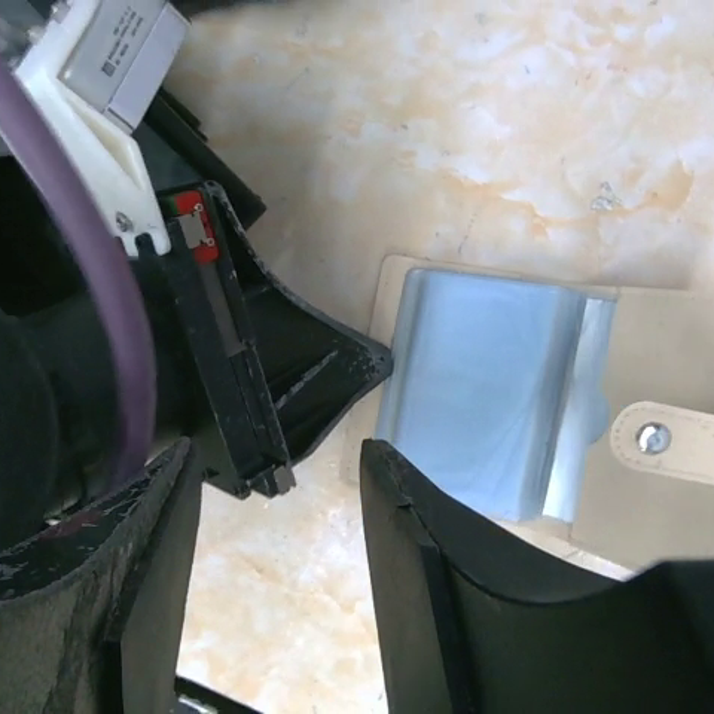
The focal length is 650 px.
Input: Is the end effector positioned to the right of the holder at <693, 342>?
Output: no
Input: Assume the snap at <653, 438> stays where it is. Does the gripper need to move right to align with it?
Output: yes
